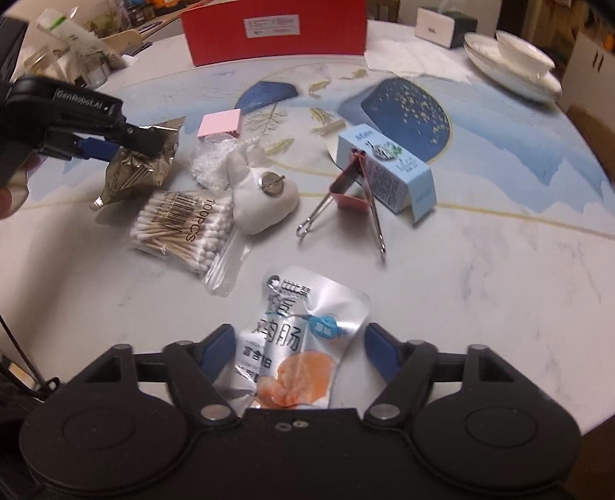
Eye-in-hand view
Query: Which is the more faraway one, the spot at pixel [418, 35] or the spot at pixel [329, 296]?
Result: the spot at pixel [418, 35]
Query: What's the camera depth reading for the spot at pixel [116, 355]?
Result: ~2.9 inches
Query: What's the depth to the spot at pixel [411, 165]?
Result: ~7.3 inches
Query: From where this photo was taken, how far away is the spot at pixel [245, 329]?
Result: ~6.7 inches
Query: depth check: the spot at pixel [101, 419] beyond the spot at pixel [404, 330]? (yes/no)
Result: no
